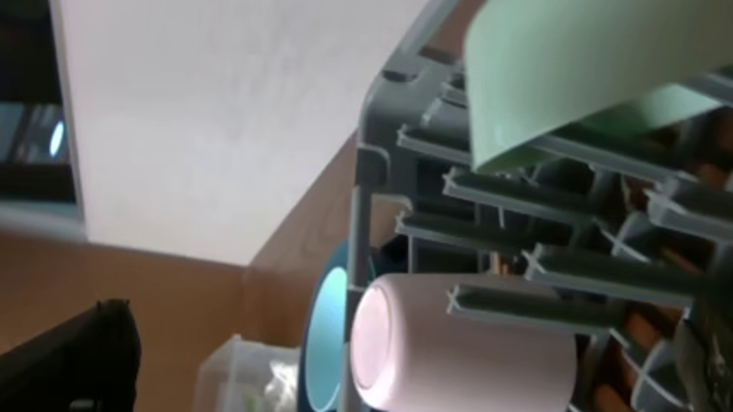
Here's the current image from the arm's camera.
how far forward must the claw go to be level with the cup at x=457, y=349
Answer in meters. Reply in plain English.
The along-axis distance from the fingertips to the cup at x=457, y=349 works out to 0.097 m.
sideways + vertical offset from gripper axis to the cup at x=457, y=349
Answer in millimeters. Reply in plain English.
To line the gripper up with the cup at x=457, y=349 in its own frame, it should move 23 mm to the right and 98 mm down.
